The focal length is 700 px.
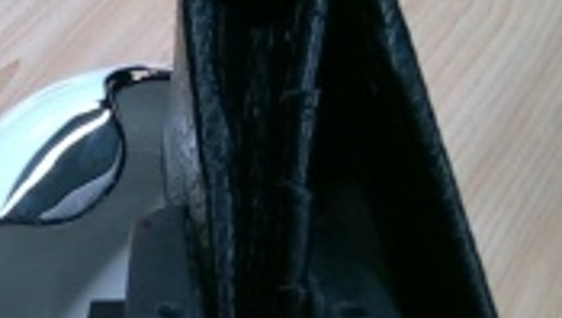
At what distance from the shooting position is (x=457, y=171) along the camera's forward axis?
33.7cm

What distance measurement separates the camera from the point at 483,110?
0.355 meters

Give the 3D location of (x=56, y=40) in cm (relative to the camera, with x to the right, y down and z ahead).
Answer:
(-10.6, -5.6, 32.1)

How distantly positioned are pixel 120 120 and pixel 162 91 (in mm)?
19

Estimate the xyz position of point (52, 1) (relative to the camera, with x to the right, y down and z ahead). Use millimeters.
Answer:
(-110, -76, 330)

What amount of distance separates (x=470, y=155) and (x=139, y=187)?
20.1cm

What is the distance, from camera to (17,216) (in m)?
0.165

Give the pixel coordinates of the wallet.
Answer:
(300, 114)

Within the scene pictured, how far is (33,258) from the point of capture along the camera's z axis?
17.1 cm

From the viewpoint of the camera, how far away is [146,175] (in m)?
0.187

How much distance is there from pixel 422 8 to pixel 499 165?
0.089 metres

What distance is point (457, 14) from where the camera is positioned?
37.6cm

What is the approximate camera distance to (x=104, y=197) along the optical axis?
177 mm

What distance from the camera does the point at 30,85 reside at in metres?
0.309
